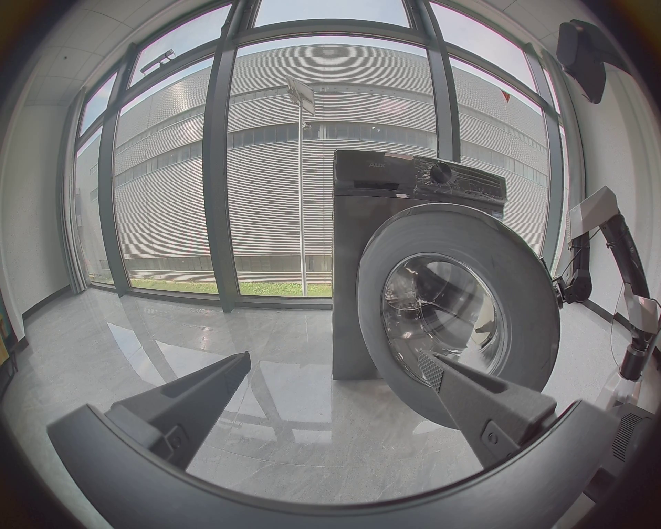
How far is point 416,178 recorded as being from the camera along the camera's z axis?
1.367 ft

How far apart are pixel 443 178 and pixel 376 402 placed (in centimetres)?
79.2

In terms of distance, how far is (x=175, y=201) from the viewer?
1.052m

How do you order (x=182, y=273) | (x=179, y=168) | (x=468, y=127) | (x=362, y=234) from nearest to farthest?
(x=362, y=234) → (x=468, y=127) → (x=179, y=168) → (x=182, y=273)

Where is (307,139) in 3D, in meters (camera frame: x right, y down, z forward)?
(-0.135, -0.758, 0.952)

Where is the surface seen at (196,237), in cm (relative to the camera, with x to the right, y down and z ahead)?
(-100.0, -19.8, 114.1)

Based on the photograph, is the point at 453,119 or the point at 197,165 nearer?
the point at 453,119

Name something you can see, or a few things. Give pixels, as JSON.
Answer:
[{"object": "door", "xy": [530, 303]}]

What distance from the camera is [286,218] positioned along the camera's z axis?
1110 millimetres

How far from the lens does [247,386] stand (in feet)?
2.024

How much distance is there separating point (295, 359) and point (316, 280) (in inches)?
22.61

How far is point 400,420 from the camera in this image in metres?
0.483

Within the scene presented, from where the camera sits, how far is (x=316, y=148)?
971 mm

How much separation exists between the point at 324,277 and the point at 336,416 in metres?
0.848

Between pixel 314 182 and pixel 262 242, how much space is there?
520mm

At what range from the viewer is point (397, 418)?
49.3cm

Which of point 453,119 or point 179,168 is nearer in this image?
point 453,119

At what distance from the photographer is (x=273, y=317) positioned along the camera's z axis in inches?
44.60
